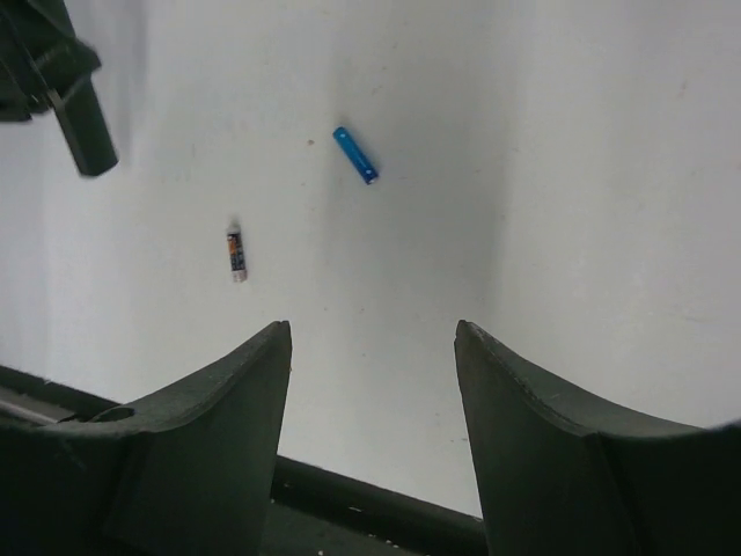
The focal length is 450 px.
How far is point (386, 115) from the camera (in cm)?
30.3
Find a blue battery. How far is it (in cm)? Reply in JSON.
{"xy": [343, 138], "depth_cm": 30.6}
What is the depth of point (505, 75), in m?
0.275
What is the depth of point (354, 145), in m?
0.306
